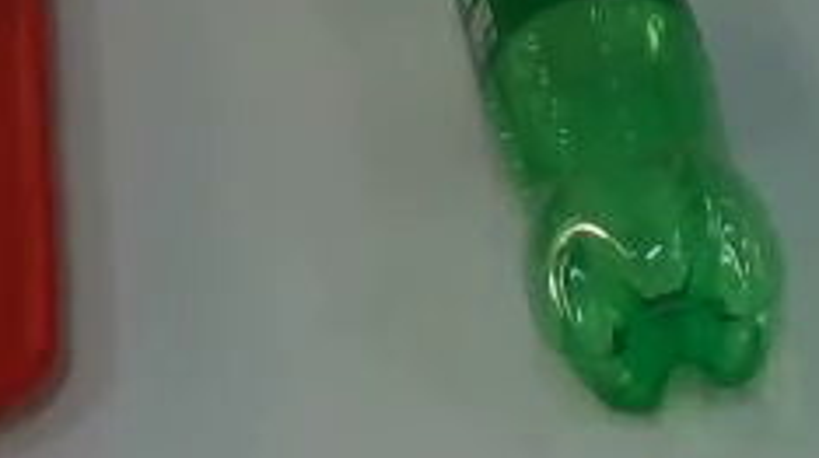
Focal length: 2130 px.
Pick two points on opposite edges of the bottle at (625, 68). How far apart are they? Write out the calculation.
Physical size ≈ 5.7 cm
Edge pixels: (487, 108), (703, 47)
Size in the image = √((703 - 487)² + (108 - 47)²) = 224 px
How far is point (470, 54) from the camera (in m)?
0.566
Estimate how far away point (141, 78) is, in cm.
61.6
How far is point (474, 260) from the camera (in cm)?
55.9
